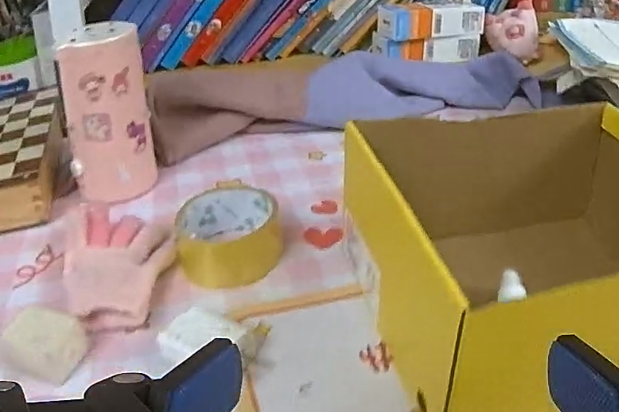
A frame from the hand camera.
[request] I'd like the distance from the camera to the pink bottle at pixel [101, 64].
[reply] About 47.8cm from the camera.
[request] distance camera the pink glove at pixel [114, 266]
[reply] 43.7cm or so.
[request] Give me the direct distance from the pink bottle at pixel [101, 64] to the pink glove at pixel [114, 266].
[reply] Around 18.4cm.
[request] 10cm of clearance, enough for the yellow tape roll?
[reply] Yes
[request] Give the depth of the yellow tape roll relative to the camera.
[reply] The depth is 43.3cm.
